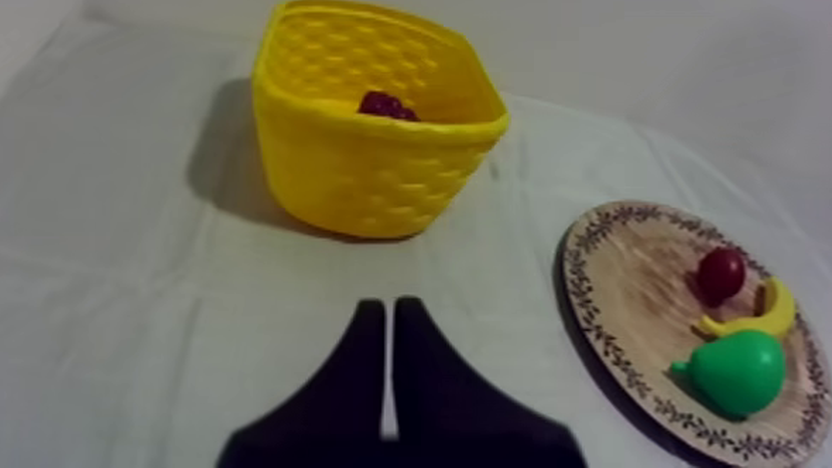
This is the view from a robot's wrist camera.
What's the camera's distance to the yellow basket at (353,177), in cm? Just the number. 37.5
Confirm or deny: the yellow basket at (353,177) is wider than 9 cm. Yes
